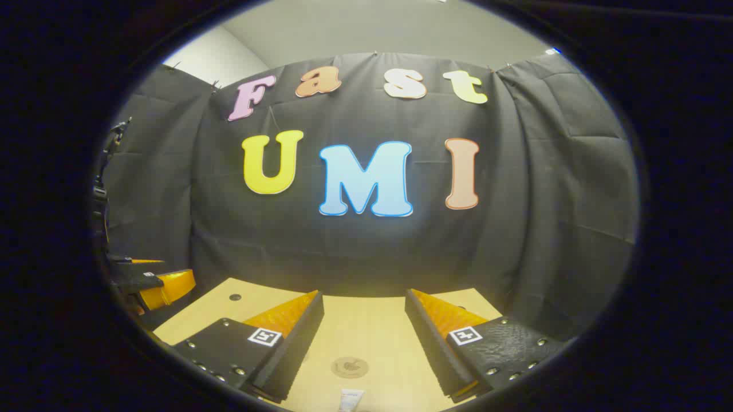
Query: The spot at (446,82) — depth, in mm?
Result: Close to 615mm.
Query: Let me check the distance from the spot at (357,287) to the spot at (368,91). (Unit: mm)
Result: About 970mm.
Query: Need depth of the spot at (333,304) from the camera. (Unit: mm)
Result: I'd say 631mm.
Query: Taking depth into account, what's the distance between the spot at (333,304) and the spot at (477,185), in mm?
Result: I get 819mm.
Query: Depth to the spot at (477,185), please. (Unit: mm)
Result: It's roughly 690mm from the lens.
Query: What is the Euclidean distance between the spot at (446,82) and the spot at (337,218), in mm?
Result: Close to 899mm.
Query: Tell me the distance from the viewpoint to the spot at (357,287). (Unit: mm)
Result: I'd estimate 748mm.
